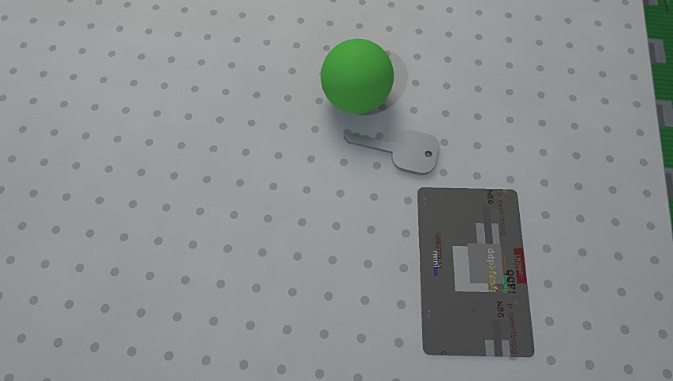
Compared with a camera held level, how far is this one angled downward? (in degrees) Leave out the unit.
71
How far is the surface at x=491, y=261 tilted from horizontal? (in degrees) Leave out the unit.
0
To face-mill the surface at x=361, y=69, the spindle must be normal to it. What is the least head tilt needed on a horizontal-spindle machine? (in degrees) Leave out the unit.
67
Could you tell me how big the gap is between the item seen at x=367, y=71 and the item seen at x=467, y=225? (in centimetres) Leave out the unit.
5.0
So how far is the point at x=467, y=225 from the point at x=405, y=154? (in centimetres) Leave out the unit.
5.1
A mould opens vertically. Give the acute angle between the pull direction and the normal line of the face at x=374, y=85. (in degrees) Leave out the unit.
51
